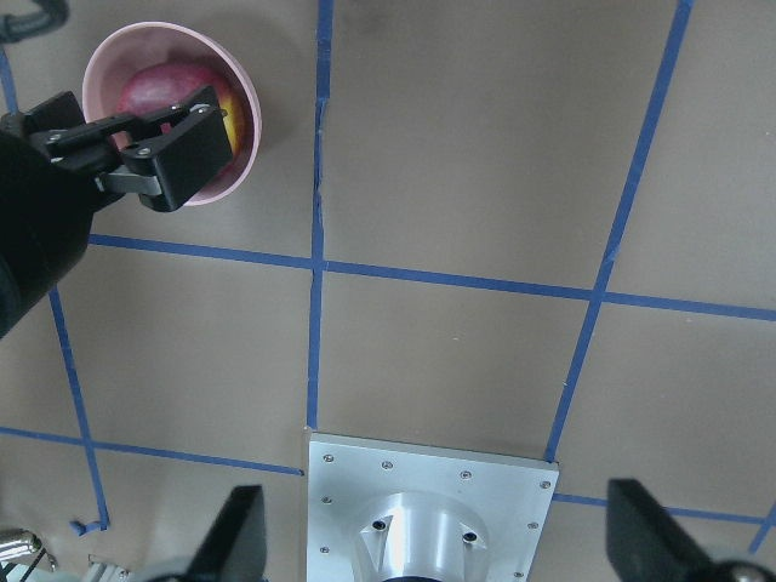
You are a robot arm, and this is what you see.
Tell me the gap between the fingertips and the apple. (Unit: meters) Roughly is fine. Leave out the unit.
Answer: 0.32
